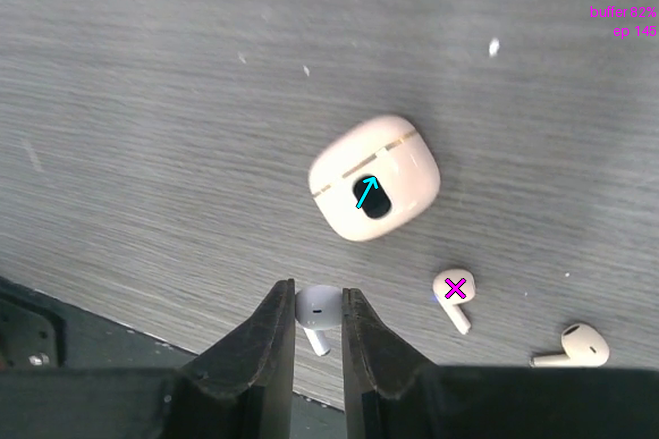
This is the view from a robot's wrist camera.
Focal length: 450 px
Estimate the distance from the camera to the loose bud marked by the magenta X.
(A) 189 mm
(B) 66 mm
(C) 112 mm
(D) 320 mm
(A) 189 mm
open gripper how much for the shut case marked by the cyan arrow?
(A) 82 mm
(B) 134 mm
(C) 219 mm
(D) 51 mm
(D) 51 mm
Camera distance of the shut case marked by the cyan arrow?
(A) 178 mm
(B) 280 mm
(A) 178 mm
